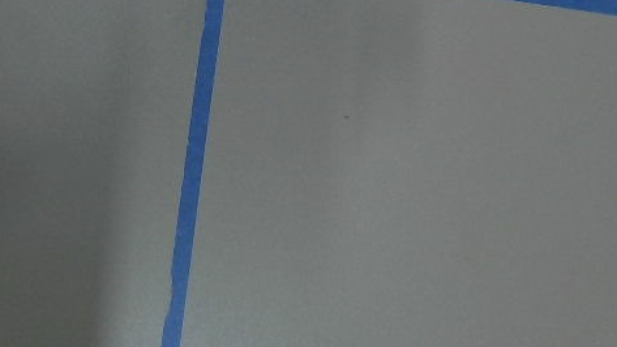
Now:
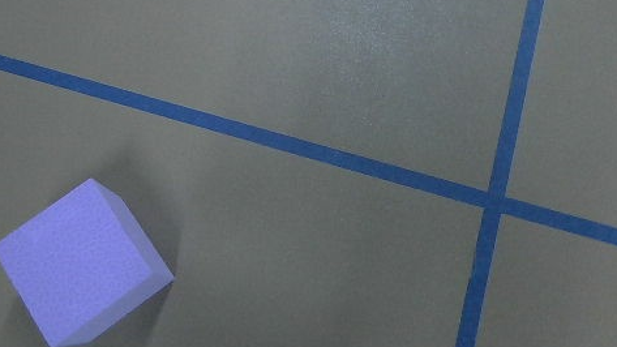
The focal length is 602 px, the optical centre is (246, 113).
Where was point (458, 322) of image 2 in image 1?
[195, 76]
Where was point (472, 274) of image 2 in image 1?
[205, 27]
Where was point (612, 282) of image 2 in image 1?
[341, 13]
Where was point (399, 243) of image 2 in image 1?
[127, 6]
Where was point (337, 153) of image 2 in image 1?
out of view
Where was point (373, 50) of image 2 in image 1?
out of view
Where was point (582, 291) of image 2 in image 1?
[313, 26]
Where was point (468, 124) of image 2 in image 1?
out of view
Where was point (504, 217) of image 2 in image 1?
out of view
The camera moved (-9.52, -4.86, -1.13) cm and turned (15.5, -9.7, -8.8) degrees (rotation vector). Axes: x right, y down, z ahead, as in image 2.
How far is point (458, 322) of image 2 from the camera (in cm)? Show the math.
Match in image 1: (195, 76)
Lens distortion: small
Corrected for the turn = (195, 76) rotated by (-15.5, 9.7, 8.8) degrees = (291, 241)
Disparity in x = 291 - 458 = -167 px
Pixels from centre = 291 - 246 = 45 px
Depth = (focal length × move right - pixels from centre × move ahead) / disparity = (602 × (-9.52) - 45 × (-1.13)) / (-167) = (-5731.04 - (-50.85)) / (-167) = -5680.19 / (-167) = 34.0 cm
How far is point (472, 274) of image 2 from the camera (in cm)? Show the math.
Match in image 1: (205, 27)
Lens distortion: small
Corrected for the turn = (205, 27) rotated by (-15.5, 9.7, 8.8) degrees = (308, 193)
Disparity in x = 308 - 472 = -164 px
Pixels from centre = 308 - 246 = 62 px
Depth = (focal length × move right - pixels from centre × move ahead) / disparity = (602 × (-9.52) - 62 × (-1.13)) / (-164) = (-5731.04 - (-70.06)) / (-164) = -5660.98 / (-164) = 34.5 cm
